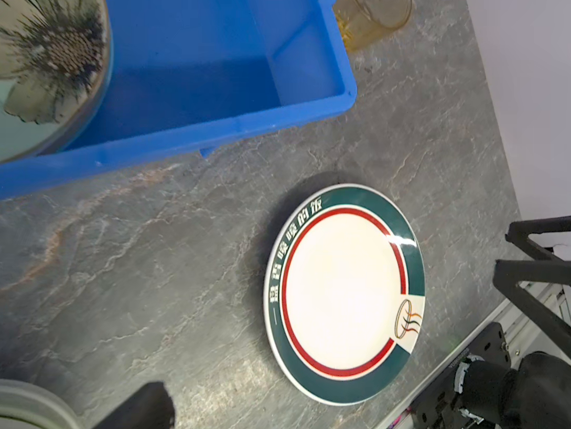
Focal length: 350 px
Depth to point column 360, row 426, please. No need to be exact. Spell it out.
Three hundred sixty-six millimetres.
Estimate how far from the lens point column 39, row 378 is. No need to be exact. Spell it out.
Two hundred sixty-two millimetres.
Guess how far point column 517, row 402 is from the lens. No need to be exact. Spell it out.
Three hundred fifty-three millimetres.
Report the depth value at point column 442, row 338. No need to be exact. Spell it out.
Four hundred thirty-four millimetres.
